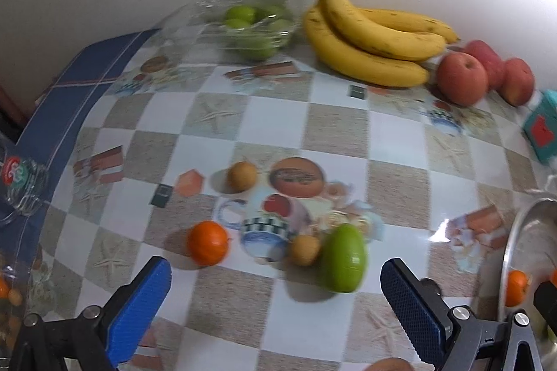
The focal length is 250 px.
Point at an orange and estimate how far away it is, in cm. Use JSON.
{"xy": [208, 239], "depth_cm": 18.4}
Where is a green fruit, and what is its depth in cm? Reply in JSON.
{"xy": [343, 261], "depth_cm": 16.8}
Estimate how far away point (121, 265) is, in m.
0.208
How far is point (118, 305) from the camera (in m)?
0.068
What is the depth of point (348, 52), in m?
0.259
